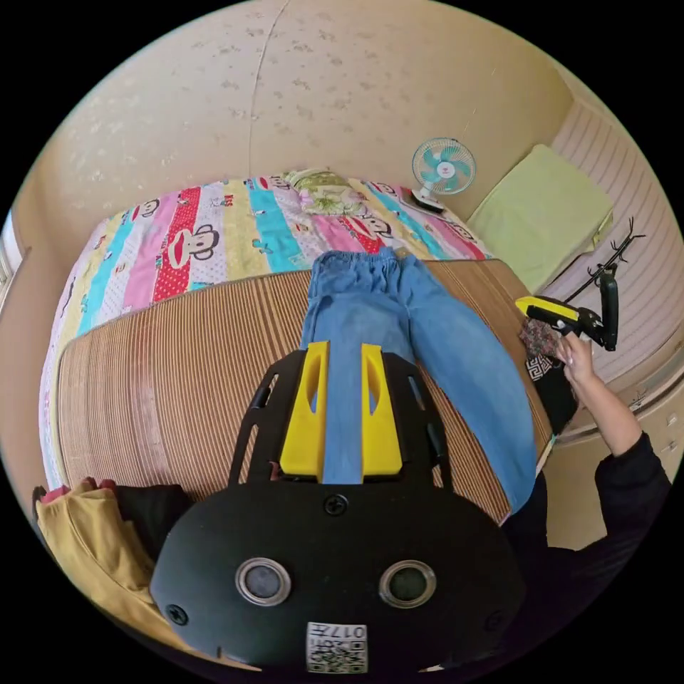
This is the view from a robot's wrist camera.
i need the depth for the point at x=377, y=224
Answer: 73.9 cm.
Tell me the distance from the viewpoint to the point at x=454, y=419.
Answer: 41.8 cm.
How far away from the viewer does the point at x=308, y=246 sit?
Answer: 57.2 cm.
Give me the direct distance from the point at x=254, y=216 to the point at x=486, y=194.
Answer: 196.5 cm.
how far is the point at x=308, y=246 from the point at x=431, y=201 in real life
Answer: 96.1 cm.
